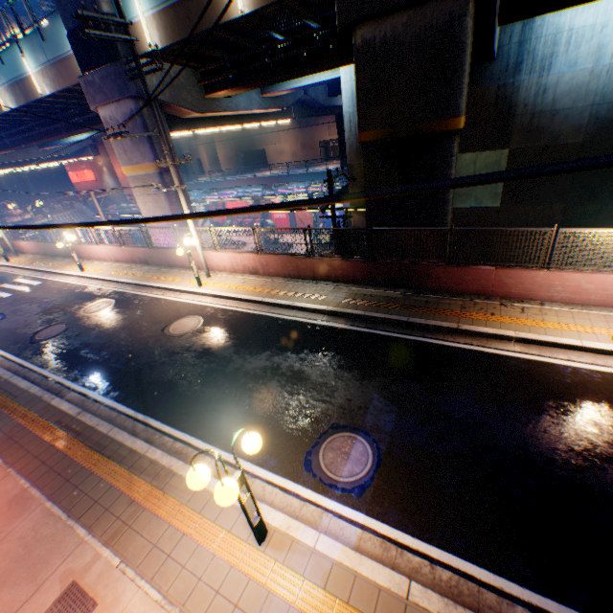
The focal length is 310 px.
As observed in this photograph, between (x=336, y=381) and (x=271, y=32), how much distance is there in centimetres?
1451

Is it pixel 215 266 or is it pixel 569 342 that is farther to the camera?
pixel 215 266

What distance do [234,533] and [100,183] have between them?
55.6m

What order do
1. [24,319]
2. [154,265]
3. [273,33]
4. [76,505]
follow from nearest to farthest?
[76,505]
[273,33]
[24,319]
[154,265]

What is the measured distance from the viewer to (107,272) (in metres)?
17.8

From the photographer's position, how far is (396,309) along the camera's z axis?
1001cm

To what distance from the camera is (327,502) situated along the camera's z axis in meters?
5.40

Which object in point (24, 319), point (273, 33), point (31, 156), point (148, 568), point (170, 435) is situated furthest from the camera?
point (31, 156)

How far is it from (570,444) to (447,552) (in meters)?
3.17

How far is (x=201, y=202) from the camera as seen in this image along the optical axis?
98.2 ft

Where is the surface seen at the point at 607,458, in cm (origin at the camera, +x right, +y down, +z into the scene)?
(527, 265, 536)

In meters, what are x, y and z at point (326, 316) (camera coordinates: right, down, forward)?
(0.68, 0.35, 10.64)

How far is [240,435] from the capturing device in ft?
22.6

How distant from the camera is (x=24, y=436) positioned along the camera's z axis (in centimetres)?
755

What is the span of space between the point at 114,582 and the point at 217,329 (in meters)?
7.20

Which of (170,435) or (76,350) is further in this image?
(76,350)

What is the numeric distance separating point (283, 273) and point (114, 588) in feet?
34.7

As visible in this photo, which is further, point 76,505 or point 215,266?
point 215,266

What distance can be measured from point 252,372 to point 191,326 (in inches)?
160

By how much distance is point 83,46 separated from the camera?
1409cm

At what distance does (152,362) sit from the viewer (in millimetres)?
9805

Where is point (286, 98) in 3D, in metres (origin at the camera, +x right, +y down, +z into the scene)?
(-1.51, -16.05, 23.61)

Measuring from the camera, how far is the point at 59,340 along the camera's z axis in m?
12.0
